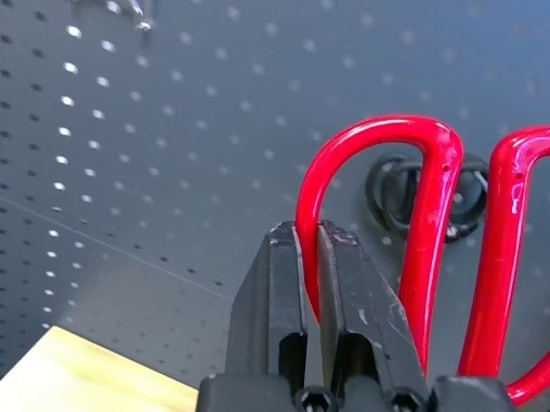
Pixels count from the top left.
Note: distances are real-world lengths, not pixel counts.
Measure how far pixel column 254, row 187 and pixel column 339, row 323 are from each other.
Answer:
0.22 m
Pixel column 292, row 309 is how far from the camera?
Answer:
0.08 m
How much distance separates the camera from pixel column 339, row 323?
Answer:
0.08 m
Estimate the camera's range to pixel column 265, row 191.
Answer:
0.29 m
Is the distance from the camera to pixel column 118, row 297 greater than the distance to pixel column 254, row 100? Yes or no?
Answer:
yes
